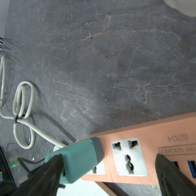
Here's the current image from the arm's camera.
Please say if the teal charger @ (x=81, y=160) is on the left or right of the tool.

left

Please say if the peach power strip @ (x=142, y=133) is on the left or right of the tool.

right

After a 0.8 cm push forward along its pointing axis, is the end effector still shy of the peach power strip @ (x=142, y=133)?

Yes

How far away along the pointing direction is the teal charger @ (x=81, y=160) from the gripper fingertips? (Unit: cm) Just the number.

0.6

